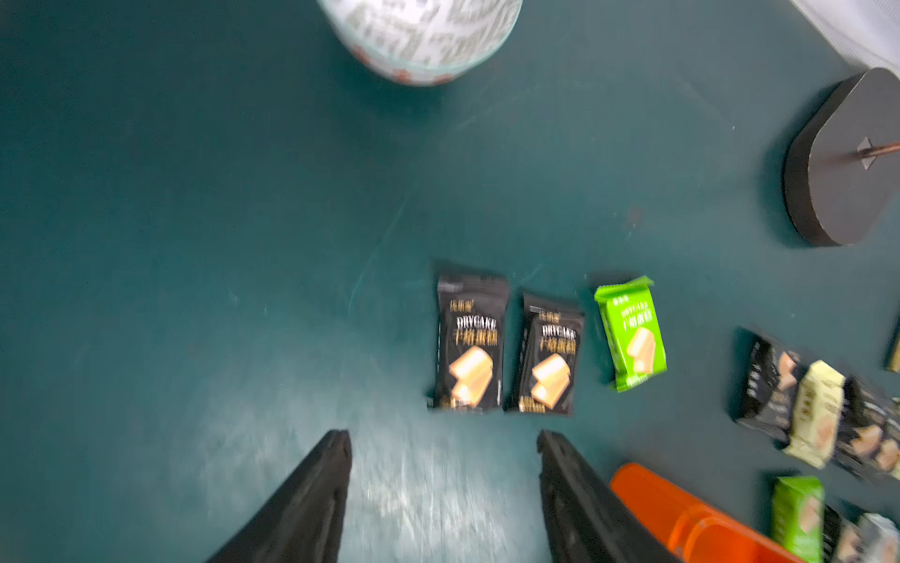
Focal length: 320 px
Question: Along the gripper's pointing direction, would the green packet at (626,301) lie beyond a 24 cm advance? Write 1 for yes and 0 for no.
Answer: 0

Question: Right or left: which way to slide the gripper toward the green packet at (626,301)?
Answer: Right

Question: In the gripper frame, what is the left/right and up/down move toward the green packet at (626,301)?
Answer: 13.5 cm right, 3.6 cm down

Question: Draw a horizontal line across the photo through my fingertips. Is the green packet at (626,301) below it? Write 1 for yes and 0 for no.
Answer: 0

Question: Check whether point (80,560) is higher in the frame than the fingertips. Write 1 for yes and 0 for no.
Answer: 0

